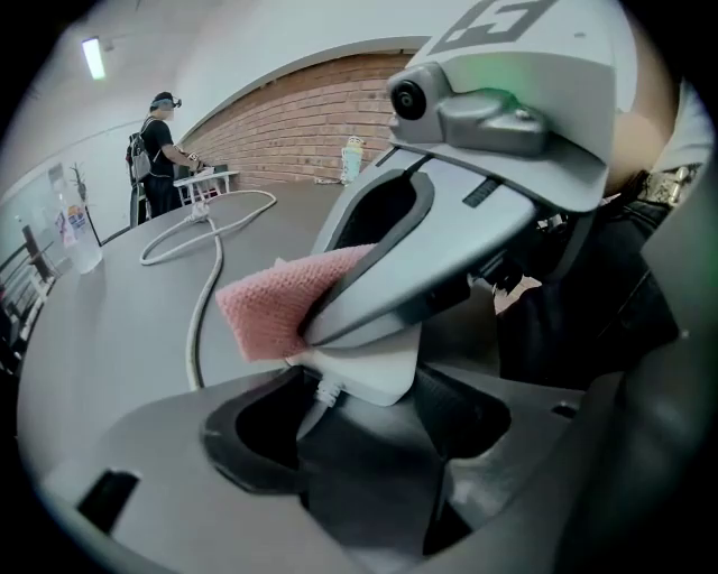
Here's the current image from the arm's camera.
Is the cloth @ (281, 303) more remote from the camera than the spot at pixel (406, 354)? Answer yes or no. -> No.
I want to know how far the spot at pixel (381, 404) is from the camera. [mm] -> Roughly 93 mm.
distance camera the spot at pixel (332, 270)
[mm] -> Roughly 86 mm.
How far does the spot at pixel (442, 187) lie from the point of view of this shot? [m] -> Roughly 0.065 m.
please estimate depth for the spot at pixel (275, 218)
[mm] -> Roughly 313 mm.
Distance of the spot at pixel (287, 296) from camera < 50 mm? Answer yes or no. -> No.
